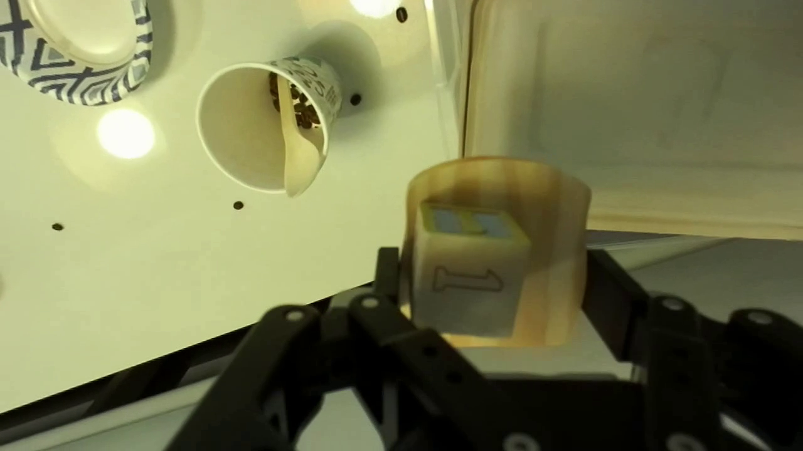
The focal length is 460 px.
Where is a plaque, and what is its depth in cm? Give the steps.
Location: (554, 269)
Edges: (402, 248), (586, 259)
Size in the image = √((586 - 402)² + (259 - 248)²) = 184 px
Physical size ≈ 6.4 cm
Depth = focal length · physical size / size in the image = 460 · 6.4 / 184 = 16.0 cm
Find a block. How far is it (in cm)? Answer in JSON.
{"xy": [467, 282], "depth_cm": 13.9}
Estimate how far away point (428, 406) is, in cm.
8.2
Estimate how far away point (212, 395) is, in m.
0.088
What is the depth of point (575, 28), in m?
0.241
